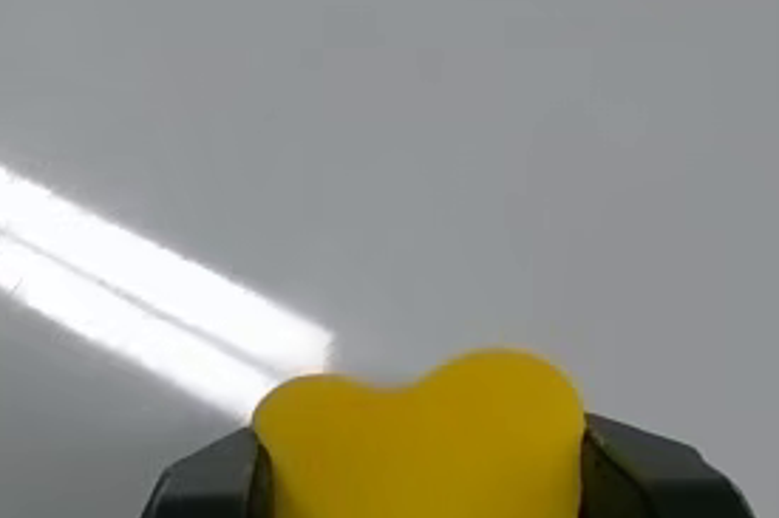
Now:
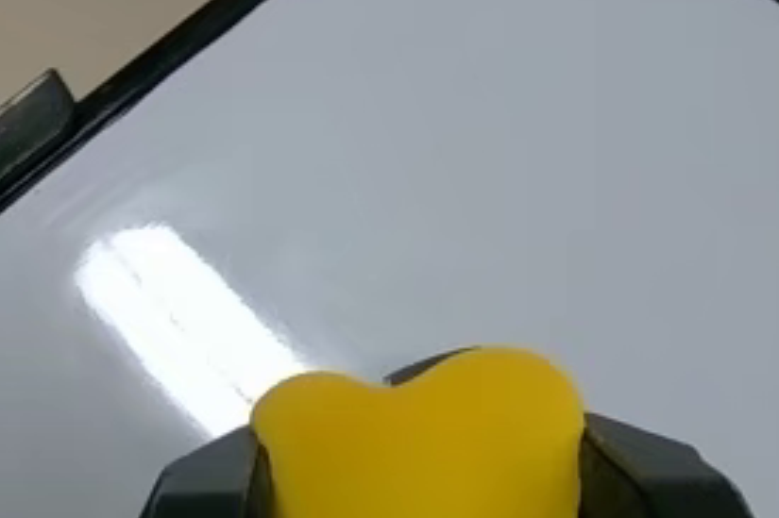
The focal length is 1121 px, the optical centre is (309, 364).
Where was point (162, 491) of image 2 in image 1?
on the gripper
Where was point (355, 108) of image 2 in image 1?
out of view
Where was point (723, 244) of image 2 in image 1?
out of view
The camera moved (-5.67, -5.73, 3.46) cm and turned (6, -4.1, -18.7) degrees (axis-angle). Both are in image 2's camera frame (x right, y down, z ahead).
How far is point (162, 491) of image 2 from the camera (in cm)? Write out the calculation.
Same point in image 1: it moves with the camera, so can't triangulate
Depth ≈ 8.6 cm
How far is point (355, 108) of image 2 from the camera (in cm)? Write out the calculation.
Same point in image 1: out of view, so can't triangulate
Depth ≈ 14.5 cm
